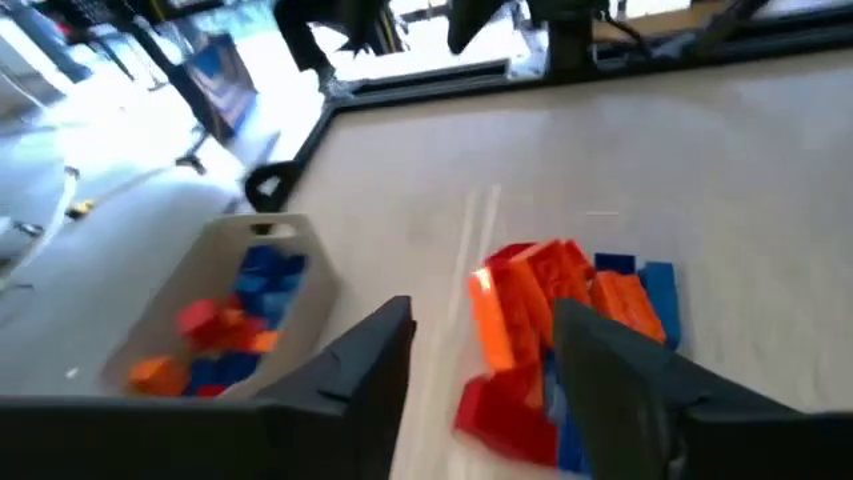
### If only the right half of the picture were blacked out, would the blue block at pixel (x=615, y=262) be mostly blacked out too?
Yes

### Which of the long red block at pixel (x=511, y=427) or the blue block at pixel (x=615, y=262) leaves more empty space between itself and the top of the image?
The long red block

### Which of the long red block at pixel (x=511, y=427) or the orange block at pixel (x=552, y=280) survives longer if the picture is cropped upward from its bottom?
The orange block

